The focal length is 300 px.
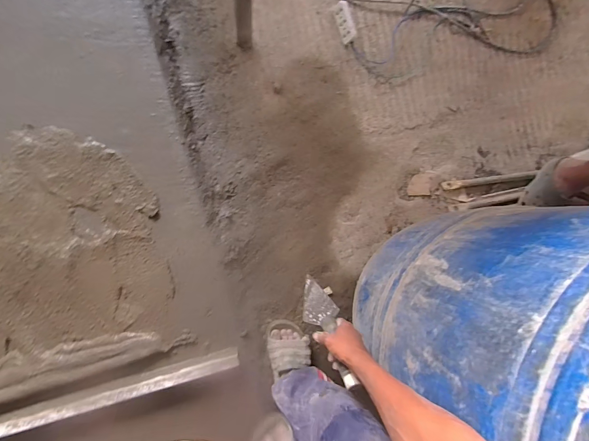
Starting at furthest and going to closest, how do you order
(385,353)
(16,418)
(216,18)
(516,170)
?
(516,170), (216,18), (16,418), (385,353)

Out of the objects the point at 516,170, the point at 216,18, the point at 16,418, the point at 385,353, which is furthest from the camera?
the point at 516,170

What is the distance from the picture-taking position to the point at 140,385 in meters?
0.724

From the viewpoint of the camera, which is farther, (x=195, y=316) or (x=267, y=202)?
(x=267, y=202)

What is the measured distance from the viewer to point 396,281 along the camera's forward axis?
598mm

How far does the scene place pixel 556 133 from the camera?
1.035 m

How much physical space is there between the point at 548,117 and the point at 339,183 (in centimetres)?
75.4

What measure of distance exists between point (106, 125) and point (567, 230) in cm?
92.5

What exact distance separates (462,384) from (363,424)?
19.2 cm

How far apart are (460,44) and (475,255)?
33.04 inches

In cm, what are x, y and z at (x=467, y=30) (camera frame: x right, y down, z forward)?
(55.3, -61.1, 97.9)

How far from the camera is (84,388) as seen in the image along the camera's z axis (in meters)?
0.736

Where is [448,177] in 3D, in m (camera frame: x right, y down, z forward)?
(0.478, -0.135, 0.957)

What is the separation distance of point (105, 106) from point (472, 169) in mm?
1066

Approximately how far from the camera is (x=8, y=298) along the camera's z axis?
27.82 inches

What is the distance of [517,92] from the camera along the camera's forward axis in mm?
1000

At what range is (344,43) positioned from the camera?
902mm

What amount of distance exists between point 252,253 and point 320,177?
0.296m

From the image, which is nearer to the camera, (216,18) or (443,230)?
(443,230)

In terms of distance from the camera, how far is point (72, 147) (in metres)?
0.718

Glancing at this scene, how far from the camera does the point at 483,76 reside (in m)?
0.993

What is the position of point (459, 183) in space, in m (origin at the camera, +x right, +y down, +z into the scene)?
(0.511, -0.117, 0.956)

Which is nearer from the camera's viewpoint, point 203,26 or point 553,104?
point 203,26
